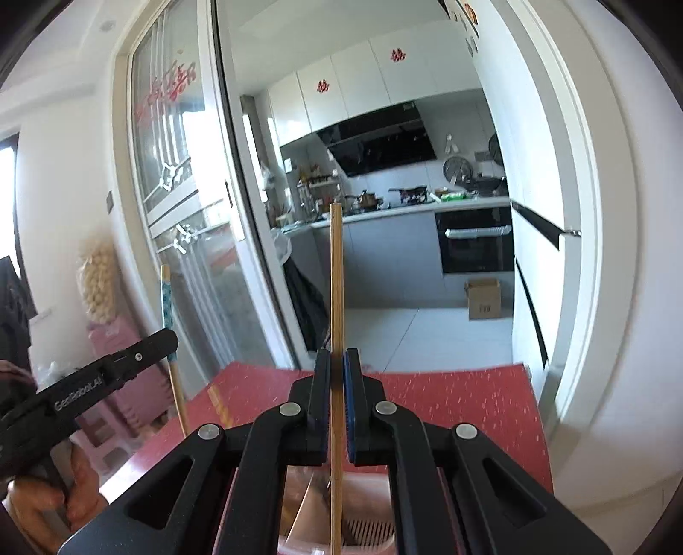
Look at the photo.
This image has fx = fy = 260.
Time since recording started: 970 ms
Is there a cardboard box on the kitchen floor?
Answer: Yes, a cardboard box is on the kitchen floor.
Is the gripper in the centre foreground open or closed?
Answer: Closed around a thin stick
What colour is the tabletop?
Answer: Red with light specks
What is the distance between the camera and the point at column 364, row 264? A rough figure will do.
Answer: Roughly 2.1 metres.
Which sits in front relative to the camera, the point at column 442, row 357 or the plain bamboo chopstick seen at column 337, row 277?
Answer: The plain bamboo chopstick seen at column 337, row 277.
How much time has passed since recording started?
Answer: 970 ms have passed since recording started.
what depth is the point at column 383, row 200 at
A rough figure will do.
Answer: Roughly 2.1 metres.
